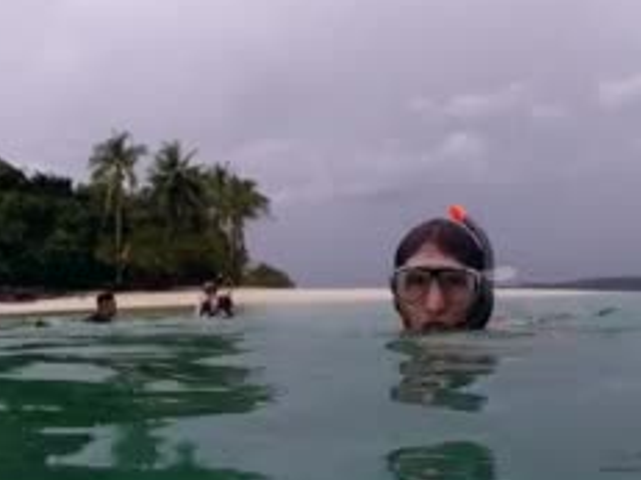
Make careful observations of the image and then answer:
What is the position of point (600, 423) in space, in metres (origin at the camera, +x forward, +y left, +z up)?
(5.53, -1.62, -1.08)

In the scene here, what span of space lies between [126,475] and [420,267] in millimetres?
7689

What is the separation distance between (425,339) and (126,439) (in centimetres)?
643

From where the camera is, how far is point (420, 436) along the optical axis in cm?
506

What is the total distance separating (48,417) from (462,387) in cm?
302

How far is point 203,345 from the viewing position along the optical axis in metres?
12.4

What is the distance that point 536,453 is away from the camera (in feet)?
15.2

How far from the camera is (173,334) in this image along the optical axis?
49.5 feet

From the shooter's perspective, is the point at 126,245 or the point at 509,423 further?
the point at 126,245

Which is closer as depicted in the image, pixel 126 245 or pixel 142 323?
pixel 142 323

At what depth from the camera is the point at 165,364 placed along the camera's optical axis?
373 inches

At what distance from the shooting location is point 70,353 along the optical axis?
441 inches

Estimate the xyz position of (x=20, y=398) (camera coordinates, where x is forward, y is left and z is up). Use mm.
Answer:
(6996, 2372, -1256)

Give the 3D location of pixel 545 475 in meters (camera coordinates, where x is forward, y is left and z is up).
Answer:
(4.18, -0.99, -1.06)

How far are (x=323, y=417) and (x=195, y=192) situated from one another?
53.2 m

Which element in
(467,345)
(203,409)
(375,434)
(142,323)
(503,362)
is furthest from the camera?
(142,323)

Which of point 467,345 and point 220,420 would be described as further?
point 467,345

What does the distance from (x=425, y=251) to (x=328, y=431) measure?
6.39 meters

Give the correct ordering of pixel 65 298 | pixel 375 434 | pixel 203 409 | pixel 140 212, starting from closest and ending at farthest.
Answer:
pixel 375 434, pixel 203 409, pixel 65 298, pixel 140 212

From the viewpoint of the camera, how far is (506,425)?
17.5 feet

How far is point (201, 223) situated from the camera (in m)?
58.9

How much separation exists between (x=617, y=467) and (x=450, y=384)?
2702 millimetres

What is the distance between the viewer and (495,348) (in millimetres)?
9734
